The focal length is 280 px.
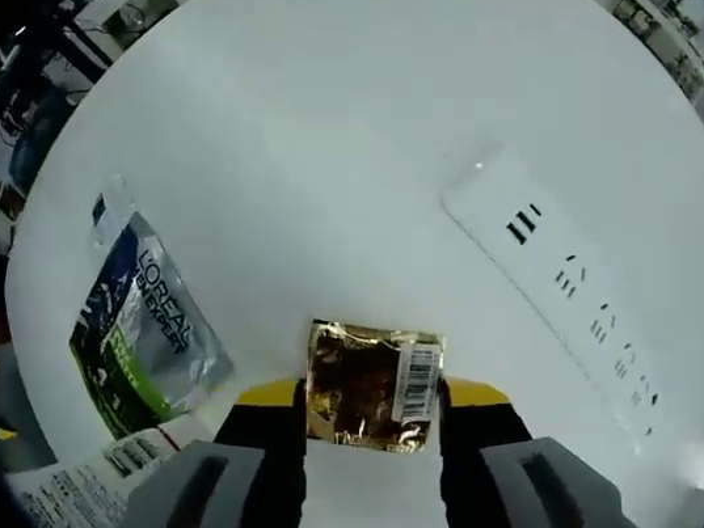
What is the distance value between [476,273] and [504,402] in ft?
0.242

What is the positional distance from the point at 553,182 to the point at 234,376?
9.02 inches

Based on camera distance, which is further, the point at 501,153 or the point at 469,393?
the point at 501,153

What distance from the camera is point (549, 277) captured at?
0.132 metres

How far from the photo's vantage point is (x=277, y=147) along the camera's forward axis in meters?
0.154

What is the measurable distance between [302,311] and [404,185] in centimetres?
8.6

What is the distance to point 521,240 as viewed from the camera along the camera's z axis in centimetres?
13.7

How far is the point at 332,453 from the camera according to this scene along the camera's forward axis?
127 mm

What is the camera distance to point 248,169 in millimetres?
153

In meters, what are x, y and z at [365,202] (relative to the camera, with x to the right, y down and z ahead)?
(0.007, -0.033, 0.145)

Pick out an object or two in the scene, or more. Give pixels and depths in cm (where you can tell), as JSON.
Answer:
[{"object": "white power strip", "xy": [567, 304], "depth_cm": 12.9}, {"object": "gold sachet", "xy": [372, 384], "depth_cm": 11.6}, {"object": "printed white tube", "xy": [81, 489]}]

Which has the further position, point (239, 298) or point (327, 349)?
point (239, 298)

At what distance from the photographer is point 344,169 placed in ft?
0.488

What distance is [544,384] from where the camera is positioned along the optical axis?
123 mm

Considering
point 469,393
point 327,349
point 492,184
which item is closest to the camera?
point 469,393

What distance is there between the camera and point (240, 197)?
15.1 centimetres

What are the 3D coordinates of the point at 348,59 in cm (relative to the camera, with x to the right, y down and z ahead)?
(-0.6, -14.9, 16.2)

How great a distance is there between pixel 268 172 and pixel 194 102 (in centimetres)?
10.8
